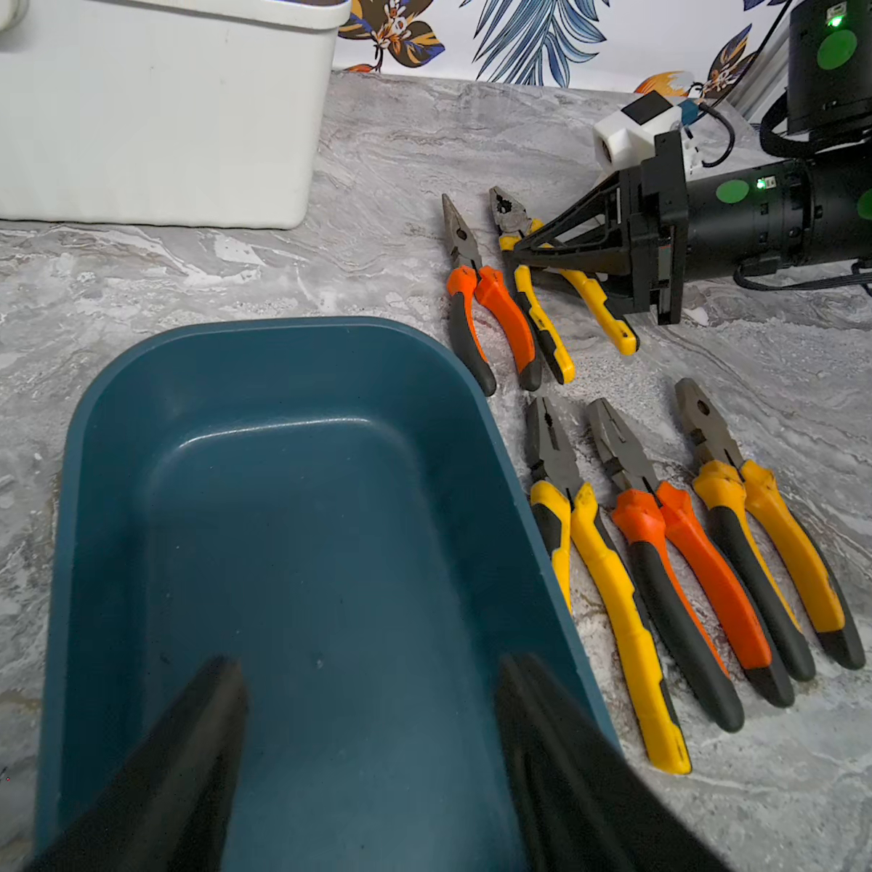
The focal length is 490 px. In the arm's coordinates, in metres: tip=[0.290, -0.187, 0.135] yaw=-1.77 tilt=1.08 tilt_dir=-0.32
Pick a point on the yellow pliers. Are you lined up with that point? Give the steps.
Yellow pliers: at (530, 297)
Spot straight below the gripper: (303, 724)
Error right in the picture ≈ 0.134 m
Error up in the picture ≈ 0.234 m
Picture right, in the arm's axes = (cos(yaw), sin(yaw)) = (cos(-1.77), sin(-1.77)) = (-0.198, -0.980)
Picture up, in the arm's axes = (-sin(yaw), cos(yaw)) = (0.980, -0.198)
Move = error right · picture right + error up · picture up = 0.134 · (-0.198, -0.980) + 0.234 · (0.980, -0.198) = (0.203, -0.178) m
New position = tip + move = (0.290, -0.187) + (0.203, -0.178) = (0.493, -0.365) m
Distance to move = √(0.203² + (-0.178)²) = 0.270 m
Lined up (within 0.02 m)? 0.270 ≥ 0.02, so no
